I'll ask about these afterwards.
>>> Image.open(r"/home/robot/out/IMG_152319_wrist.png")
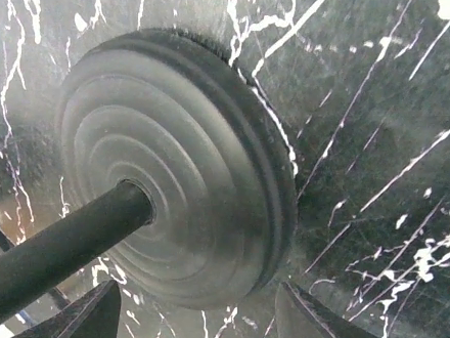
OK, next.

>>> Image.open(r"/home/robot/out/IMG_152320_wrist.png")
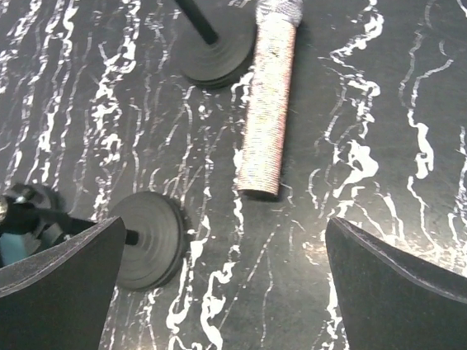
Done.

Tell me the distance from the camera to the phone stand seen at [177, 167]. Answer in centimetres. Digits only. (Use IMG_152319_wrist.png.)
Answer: 15.5
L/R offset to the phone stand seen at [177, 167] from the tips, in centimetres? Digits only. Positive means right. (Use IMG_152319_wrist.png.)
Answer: -0.7
